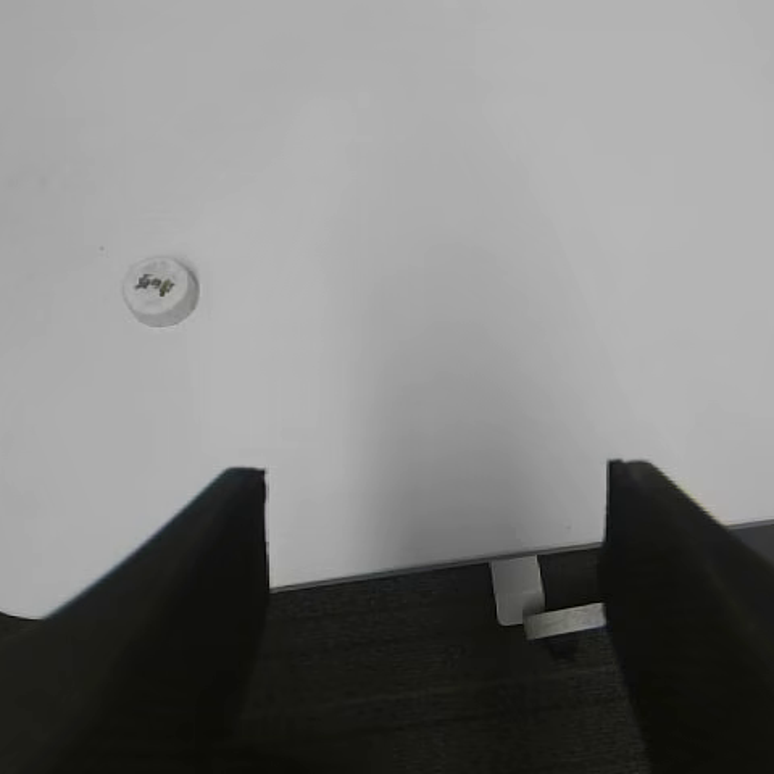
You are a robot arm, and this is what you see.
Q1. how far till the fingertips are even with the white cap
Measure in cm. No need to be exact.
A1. 24

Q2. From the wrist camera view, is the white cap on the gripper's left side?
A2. Yes.

